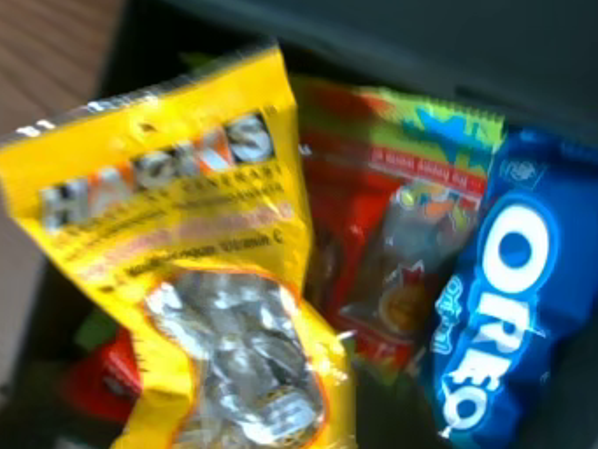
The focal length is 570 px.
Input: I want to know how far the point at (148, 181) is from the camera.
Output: 7.7 in.
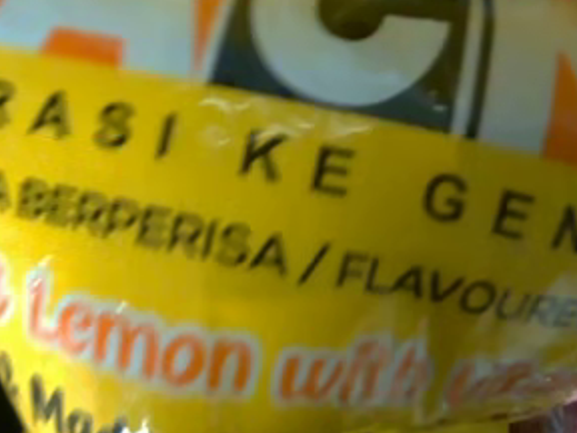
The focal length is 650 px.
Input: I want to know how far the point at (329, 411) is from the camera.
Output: 3.0 in.
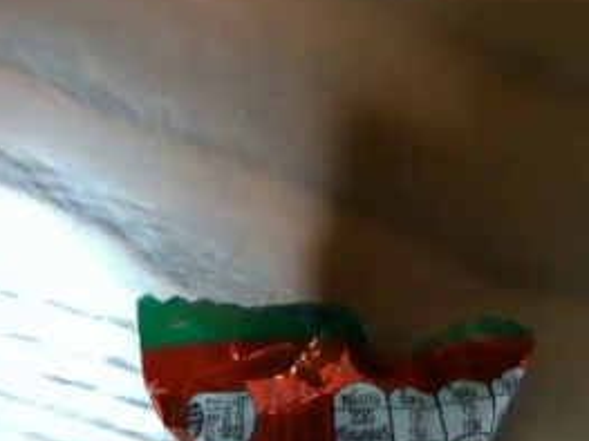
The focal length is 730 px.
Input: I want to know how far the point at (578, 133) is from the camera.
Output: 3.7 in.
